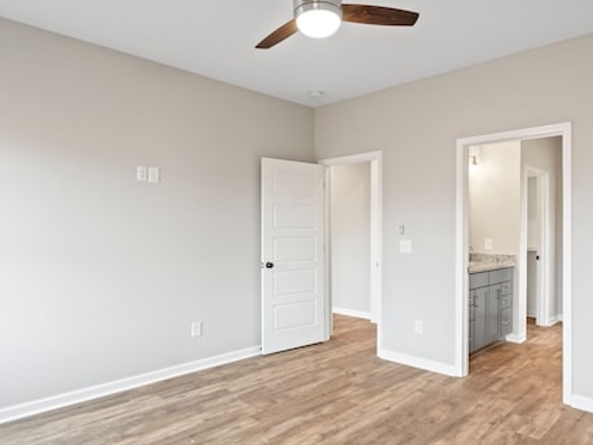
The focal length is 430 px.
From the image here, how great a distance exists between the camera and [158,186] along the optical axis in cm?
395

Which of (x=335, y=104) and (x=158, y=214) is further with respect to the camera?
(x=335, y=104)

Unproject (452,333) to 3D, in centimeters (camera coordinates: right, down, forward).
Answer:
(144, 101, 381)

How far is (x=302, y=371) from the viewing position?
13.3 feet

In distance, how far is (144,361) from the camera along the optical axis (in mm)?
3892

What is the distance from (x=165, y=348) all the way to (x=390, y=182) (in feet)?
8.59

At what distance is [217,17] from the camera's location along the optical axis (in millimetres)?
2991

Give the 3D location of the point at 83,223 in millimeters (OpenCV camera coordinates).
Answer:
(-1625, -2, 3558)

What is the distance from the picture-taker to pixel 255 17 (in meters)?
2.95

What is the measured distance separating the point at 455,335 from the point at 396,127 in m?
2.10

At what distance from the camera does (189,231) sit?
163 inches

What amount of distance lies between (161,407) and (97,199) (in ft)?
5.51

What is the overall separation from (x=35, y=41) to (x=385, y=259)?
135 inches

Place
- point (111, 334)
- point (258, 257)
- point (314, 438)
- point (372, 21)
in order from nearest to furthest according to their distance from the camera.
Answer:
point (372, 21) → point (314, 438) → point (111, 334) → point (258, 257)

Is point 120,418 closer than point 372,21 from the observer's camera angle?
No

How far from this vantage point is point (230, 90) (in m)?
4.41

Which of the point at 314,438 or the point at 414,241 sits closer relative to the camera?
the point at 314,438

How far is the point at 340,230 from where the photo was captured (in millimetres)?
6743

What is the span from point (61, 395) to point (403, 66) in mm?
3808

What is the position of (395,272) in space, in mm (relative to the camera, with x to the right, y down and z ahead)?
(1013, 506, 4286)

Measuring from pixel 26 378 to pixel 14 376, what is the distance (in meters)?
0.07

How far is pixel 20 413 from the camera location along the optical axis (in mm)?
3306

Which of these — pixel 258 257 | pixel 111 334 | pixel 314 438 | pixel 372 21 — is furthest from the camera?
pixel 258 257
